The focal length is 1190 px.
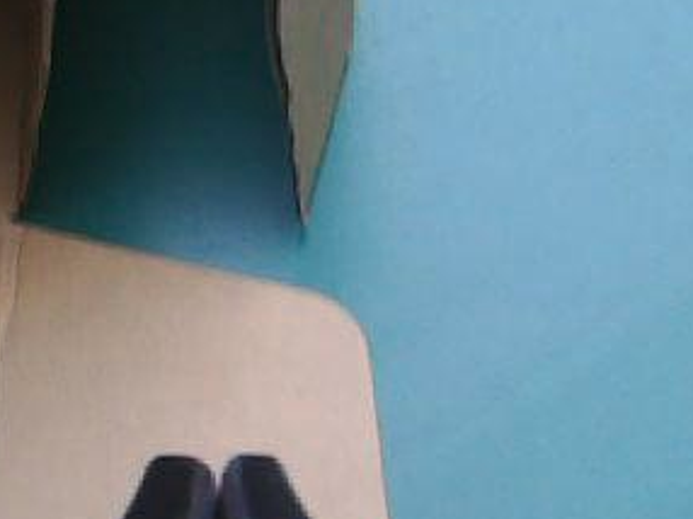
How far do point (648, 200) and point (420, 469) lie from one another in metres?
0.101

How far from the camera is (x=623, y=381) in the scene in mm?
315

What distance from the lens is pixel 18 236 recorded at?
329 millimetres

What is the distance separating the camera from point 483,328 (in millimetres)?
321

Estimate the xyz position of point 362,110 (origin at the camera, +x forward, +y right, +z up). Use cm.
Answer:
(35.5, 0.5, 4.4)

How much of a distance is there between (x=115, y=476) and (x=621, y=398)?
128 millimetres

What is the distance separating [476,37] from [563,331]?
0.325ft

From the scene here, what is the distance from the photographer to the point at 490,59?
365mm

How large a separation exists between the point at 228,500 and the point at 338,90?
9.92 inches

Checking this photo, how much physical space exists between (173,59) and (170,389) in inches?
4.30

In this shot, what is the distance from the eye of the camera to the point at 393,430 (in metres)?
0.307

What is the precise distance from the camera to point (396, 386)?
312mm

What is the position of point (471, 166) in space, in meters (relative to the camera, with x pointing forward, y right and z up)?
(0.346, 0.035, 0.027)

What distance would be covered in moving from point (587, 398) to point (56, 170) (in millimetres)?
159

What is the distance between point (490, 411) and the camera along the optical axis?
1.017 ft

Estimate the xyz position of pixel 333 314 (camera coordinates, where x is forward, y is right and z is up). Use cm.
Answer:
(32.2, -0.4, -1.5)

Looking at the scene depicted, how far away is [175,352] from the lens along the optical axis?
0.314m

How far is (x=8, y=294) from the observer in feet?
1.052
